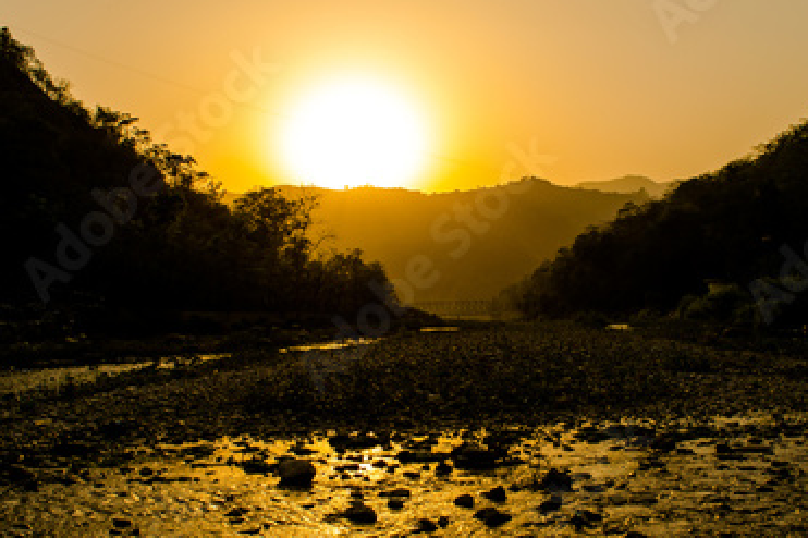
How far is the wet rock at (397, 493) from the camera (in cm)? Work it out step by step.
Opposite edges: (380, 494), (410, 493)
Actual size ≈ 27.6 cm
Apparent size = √((410 - 380)² + (494 - 493)²) = 30 px
Focal length ≈ 610 px
Distance = focal length × actual size / apparent size = 610 × 27.6 / 30 = 561.2 cm
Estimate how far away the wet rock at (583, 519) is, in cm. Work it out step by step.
Opposite edges: (568, 522), (600, 514)
Actual size ≈ 26.6 cm
Apparent size = √((600 - 568)² + (522 - 514)²) = 33 px
Distance = focal length × actual size / apparent size = 610 × 26.6 / 33 = 491.7 cm
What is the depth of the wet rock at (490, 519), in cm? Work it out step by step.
Opposite edges: (477, 510), (505, 523)
Actual size ≈ 25.0 cm
Apparent size = √((505 - 477)² + (523 - 510)²) = 31 px
Distance = focal length × actual size / apparent size = 610 × 25.0 / 31 = 491.9 cm
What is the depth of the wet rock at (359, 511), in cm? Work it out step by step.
Opposite edges: (342, 514), (376, 514)
Actual size ≈ 28.2 cm
Apparent size = 376 - 342 = 34 px
Distance = focal length × actual size / apparent size = 610 × 28.2 / 34 = 505.9 cm
